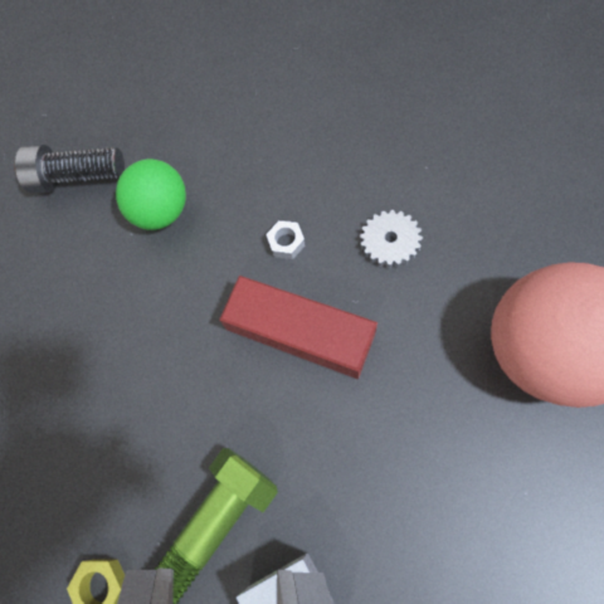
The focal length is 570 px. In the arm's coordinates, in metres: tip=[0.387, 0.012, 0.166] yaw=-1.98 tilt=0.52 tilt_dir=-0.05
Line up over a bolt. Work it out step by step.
Bolt: at (217, 517)
Going straight down, the gripper lands at: (311, 528)
Offset right in the image: about -0.044 m
Offset up in the image: about 0.006 m
Image right, in the arm's axes = (cos(yaw), sin(yaw)) = (cos(-1.98), sin(-1.98)) = (-0.398, -0.917)
Image up, in the arm's axes = (-sin(yaw), cos(yaw)) = (0.917, -0.398)
Move = offset right * image right + offset up * image up = -0.044 * (-0.398, -0.917) + 0.006 * (0.917, -0.398) = (0.023, 0.038) m
Goal = tip + move = (0.387, 0.012) + (0.023, 0.038) = (0.410, 0.050) m
Distance to move = sqrt(0.023^2 + 0.038^2) = 0.044 m
Already lined up (within 0.02 m)? 0.044 >= 0.02, so no
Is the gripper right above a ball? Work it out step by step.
Ball: at (575, 335)
Going straight down, the gripper lands at: (311, 528)
Offset right in the image: about 0.116 m
Offset up in the image: about 0.080 m
Image right, in the arm's axes = (cos(yaw), sin(yaw)) = (cos(-1.98), sin(-1.98)) = (-0.398, -0.917)
Image up, in the arm's axes = (-sin(yaw), cos(yaw)) = (0.917, -0.398)
Move = offset right * image right + offset up * image up = 0.116 * (-0.398, -0.917) + 0.080 * (0.917, -0.398) = (0.027, -0.138) m
Goal = tip + move = (0.387, 0.012) + (0.027, -0.138) = (0.414, -0.126) m
Distance to move = sqrt(0.027^2 + (-0.138)^2) = 0.141 m
Lined up (within 0.02 m)? 0.141 >= 0.02, so no
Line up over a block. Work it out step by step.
Block: at (300, 326)
Going straight down, the gripper lands at: (311, 528)
Offset right in the image: about 0.001 m
Offset up in the image: about 0.102 m
Image right, in the arm's axes = (cos(yaw), sin(yaw)) = (cos(-1.98), sin(-1.98)) = (-0.398, -0.917)
Image up, in the arm's axes = (-sin(yaw), cos(yaw)) = (0.917, -0.398)
Move = offset right * image right + offset up * image up = 0.001 * (-0.398, -0.917) + 0.102 * (0.917, -0.398) = (0.093, -0.042) m
Goal = tip + move = (0.387, 0.012) + (0.093, -0.042) = (0.480, -0.030) m
Distance to move = sqrt(0.093^2 + (-0.042)^2) = 0.102 m
Already lined up (within 0.02 m)? 0.102 >= 0.02, so no
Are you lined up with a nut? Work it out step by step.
Nut: at (84, 576)
Going straight down, the gripper lands at: (311, 528)
Offset right in the image: about -0.118 m
Offset up in the image: about -0.025 m
Image right, in the arm's axes = (cos(yaw), sin(yaw)) = (cos(-1.98), sin(-1.98)) = (-0.398, -0.917)
Image up, in the arm's axes = (-sin(yaw), cos(yaw)) = (0.917, -0.398)
Move = offset right * image right + offset up * image up = -0.118 * (-0.398, -0.917) + (-0.025) * (0.917, -0.398) = (0.024, 0.118) m
Goal = tip + move = (0.387, 0.012) + (0.024, 0.118) = (0.411, 0.130) m
Distance to move = sqrt(0.024^2 + 0.118^2) = 0.120 m
Lined up (within 0.02 m)? 0.120 >= 0.02, so no
